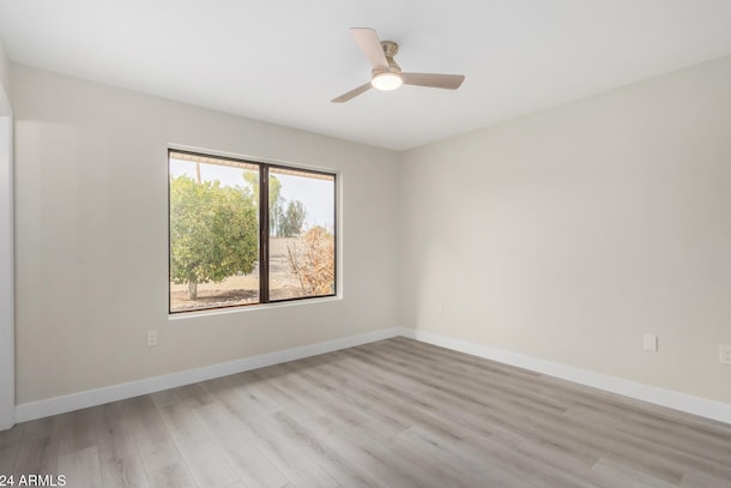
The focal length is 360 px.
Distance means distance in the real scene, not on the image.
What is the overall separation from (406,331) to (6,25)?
450cm

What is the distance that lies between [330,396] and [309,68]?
254cm

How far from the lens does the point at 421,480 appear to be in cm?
190

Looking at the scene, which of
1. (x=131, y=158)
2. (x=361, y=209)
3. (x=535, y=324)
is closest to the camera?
(x=131, y=158)

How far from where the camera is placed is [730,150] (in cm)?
251

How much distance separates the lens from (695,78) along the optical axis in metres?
2.64

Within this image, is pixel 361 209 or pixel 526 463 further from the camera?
pixel 361 209

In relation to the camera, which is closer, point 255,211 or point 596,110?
point 596,110

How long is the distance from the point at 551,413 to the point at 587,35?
2540mm

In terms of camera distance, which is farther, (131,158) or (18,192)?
(131,158)

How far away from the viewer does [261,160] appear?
3747mm

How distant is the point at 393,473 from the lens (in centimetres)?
196

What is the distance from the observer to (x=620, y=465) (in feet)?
6.59

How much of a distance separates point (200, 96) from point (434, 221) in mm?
2820

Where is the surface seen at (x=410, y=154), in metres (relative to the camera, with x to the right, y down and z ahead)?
(0.59, -1.19, 4.82)

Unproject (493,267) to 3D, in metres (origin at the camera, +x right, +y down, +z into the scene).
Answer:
(1.36, 0.26, 3.88)

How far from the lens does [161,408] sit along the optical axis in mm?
2722

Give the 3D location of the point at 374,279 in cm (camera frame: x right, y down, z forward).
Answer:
(11, 46, 468)

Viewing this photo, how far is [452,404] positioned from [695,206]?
7.51ft

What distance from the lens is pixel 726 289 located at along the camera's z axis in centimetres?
251

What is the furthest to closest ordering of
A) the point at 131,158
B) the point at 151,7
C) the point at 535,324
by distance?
the point at 535,324 > the point at 131,158 > the point at 151,7

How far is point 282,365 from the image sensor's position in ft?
12.1

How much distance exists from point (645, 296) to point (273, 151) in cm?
357
